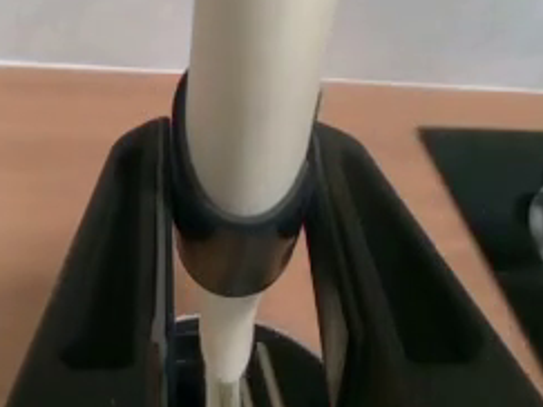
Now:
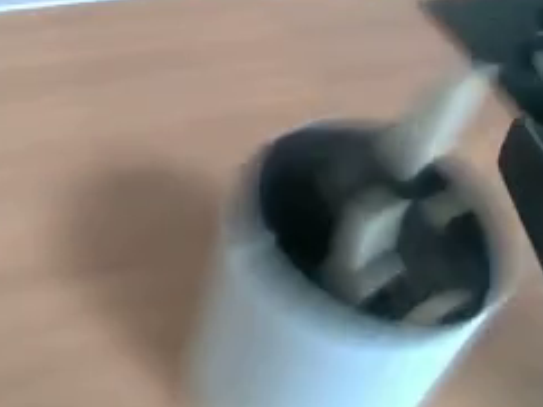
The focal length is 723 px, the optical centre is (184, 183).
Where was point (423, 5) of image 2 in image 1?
[422, 133]
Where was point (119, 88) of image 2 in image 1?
[62, 177]
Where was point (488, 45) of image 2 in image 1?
[483, 192]
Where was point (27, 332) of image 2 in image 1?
out of view
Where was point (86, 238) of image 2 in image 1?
out of view
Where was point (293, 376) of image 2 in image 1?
out of view
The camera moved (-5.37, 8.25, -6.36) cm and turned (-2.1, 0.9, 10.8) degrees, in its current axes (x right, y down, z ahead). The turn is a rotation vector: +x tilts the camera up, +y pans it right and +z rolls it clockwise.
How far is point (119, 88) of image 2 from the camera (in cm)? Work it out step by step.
In image 1: (62, 177)
Lens distortion: small
With the camera's turn undone = (62, 177) rotated by (2.1, -0.9, -10.8) degrees = (49, 175)
Shift in y = 175 - 88 = 87 px
Pixels from centre = 175 - 183 = -8 px
Depth = (focal length * move down - pixels from centre * move ahead) / shift = (723 * 8.25 - (-8) * (-6.36)) / 87 = (5964.75 - 50.88) / 87 = 5913.87 / 87 = 68.0 cm
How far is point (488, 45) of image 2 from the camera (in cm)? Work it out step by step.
In image 1: (483, 192)
Lens distortion: small
With the camera's turn undone = (483, 192) rotated by (2.1, -0.9, -10.8) degrees = (464, 111)
Shift in y = 111 - 45 = 66 px
Pixels from centre = 111 - 183 = -72 px
Depth = (focal length * move down - pixels from centre * move ahead) / shift = (723 * 8.25 - (-72) * (-6.36)) / 66 = (5964.75 - 457.92) / 66 = 5506.83 / 66 = 83.4 cm
